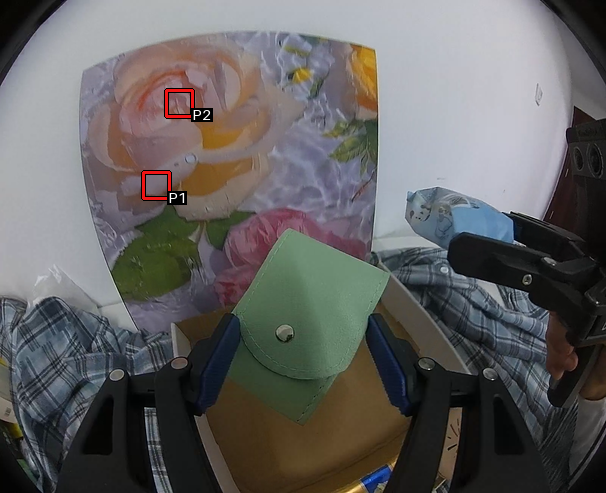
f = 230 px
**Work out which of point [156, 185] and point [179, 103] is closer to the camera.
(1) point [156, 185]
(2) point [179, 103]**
2

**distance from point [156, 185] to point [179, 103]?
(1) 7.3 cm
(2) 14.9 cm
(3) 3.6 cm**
1

